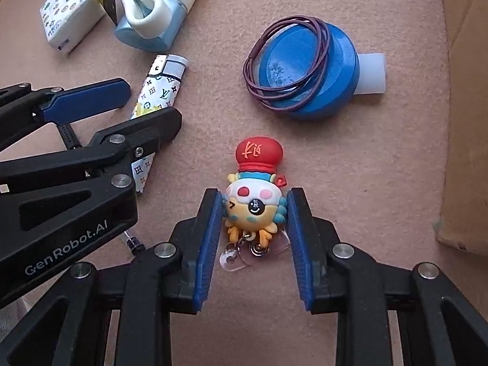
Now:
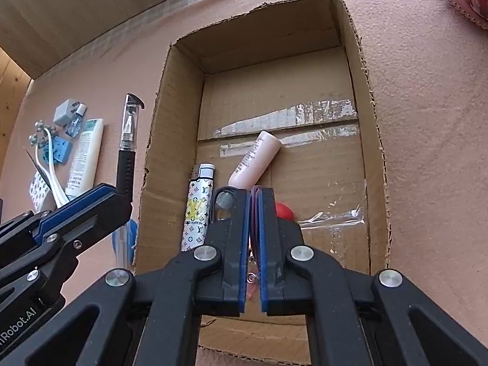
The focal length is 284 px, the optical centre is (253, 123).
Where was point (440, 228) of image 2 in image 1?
out of view
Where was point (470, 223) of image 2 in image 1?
out of view
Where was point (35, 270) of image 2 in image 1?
on the gripper
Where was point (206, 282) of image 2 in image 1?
on the gripper
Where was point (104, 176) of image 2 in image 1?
out of view
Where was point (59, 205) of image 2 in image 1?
out of view
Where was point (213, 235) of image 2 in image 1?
on the gripper
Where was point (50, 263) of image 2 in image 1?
on the gripper
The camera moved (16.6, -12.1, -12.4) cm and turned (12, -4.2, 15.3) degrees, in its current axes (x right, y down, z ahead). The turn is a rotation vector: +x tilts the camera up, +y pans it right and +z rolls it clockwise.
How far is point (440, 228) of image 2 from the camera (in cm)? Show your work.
Match in image 1: out of view, so can't triangulate
Estimated depth ≈ 16.4 cm
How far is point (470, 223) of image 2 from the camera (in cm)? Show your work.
Match in image 1: out of view, so can't triangulate
Estimated depth ≈ 15.4 cm
